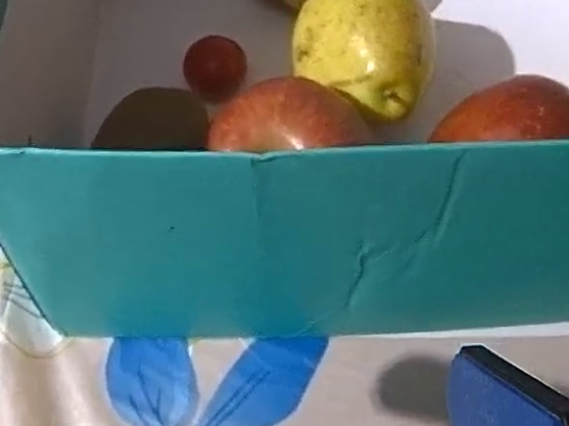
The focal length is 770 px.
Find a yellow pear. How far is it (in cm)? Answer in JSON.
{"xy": [362, 35], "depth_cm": 26.7}
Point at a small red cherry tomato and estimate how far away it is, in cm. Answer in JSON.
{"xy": [214, 62], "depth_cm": 31.9}
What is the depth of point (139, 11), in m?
0.368
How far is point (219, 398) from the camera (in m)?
0.253
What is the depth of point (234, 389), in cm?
25.4
